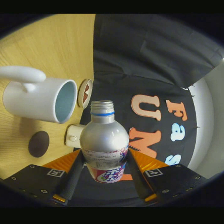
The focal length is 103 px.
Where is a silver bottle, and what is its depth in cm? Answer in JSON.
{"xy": [104, 140], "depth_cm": 10.6}
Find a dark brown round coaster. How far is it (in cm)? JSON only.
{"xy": [38, 144], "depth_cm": 22.1}
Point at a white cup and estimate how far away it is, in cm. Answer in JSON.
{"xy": [36, 99], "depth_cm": 9.3}
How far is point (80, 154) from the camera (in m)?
0.127
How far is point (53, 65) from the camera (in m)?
0.201
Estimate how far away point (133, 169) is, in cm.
9.9
